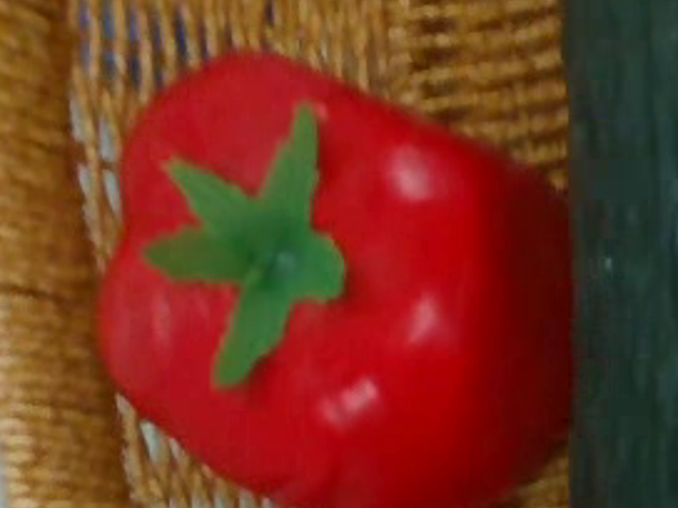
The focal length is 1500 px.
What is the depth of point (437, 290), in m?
0.219
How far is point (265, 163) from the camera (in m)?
0.228
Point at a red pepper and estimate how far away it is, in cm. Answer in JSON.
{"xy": [335, 302], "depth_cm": 22.3}
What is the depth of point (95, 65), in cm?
26.9
